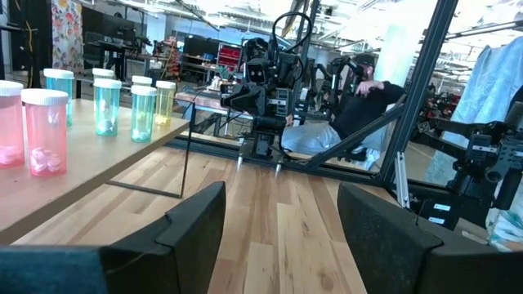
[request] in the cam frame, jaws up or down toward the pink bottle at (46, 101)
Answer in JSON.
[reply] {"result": "up"}
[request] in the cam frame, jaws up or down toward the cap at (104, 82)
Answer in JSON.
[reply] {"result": "up"}
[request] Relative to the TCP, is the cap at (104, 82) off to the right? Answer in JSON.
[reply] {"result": false}
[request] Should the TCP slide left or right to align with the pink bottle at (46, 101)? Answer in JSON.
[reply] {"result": "left"}
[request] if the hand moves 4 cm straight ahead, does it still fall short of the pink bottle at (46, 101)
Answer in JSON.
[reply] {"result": true}
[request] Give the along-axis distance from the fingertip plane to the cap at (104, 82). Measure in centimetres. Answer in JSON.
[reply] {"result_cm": 20.1}
